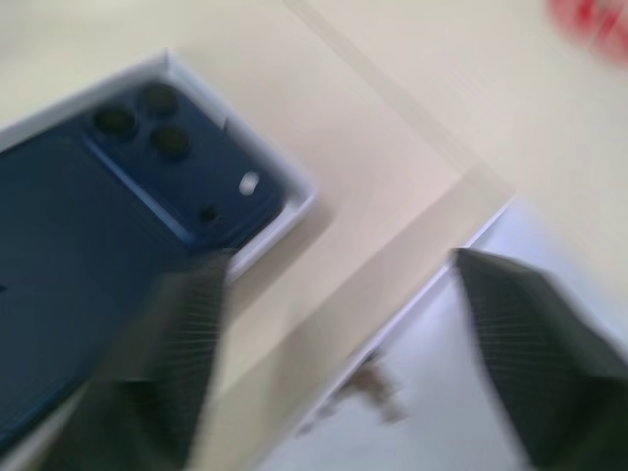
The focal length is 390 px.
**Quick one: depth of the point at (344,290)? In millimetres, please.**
167

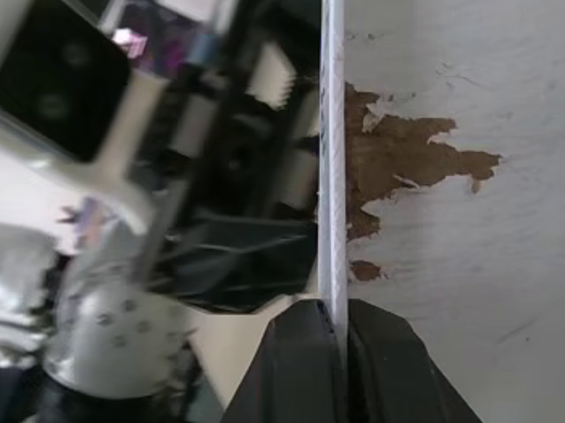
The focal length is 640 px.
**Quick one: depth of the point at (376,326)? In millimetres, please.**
81

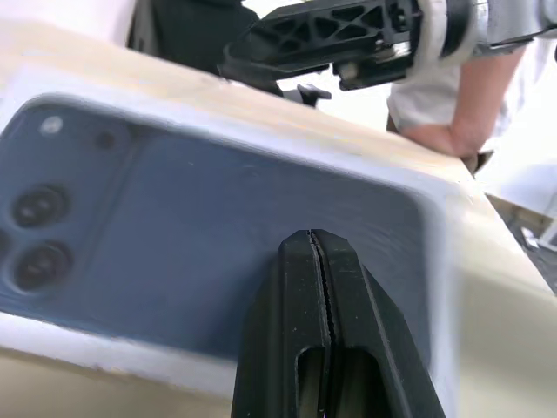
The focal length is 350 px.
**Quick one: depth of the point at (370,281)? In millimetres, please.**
72

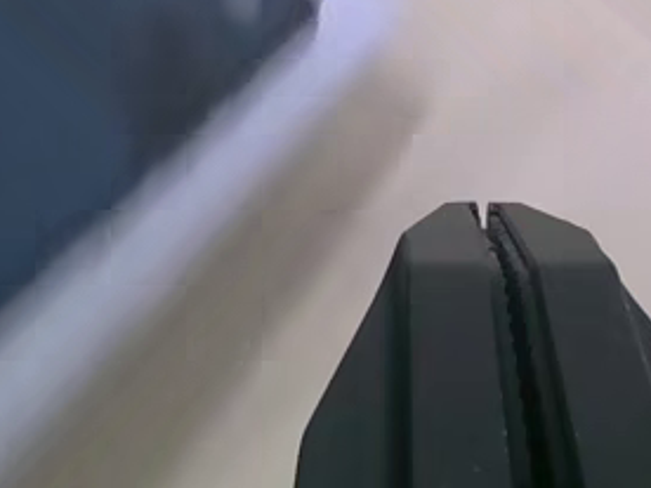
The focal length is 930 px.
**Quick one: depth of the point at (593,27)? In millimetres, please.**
231

